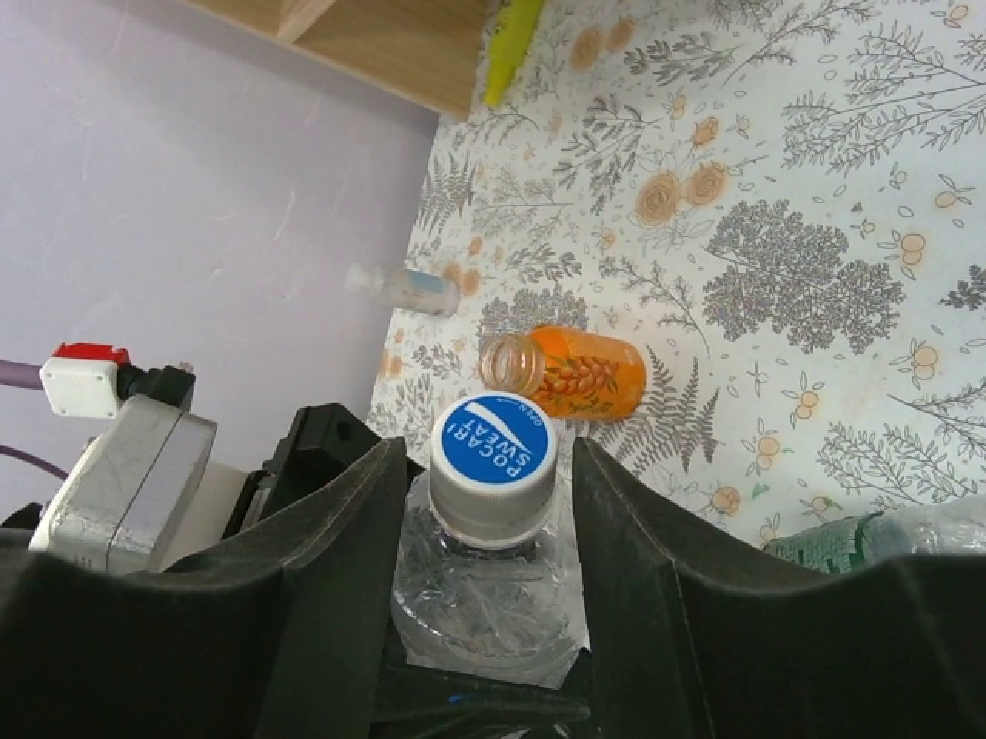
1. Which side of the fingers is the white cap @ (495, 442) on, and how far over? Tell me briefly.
2 mm right, roughly.
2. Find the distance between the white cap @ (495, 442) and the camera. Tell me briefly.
Roughly 141 mm.
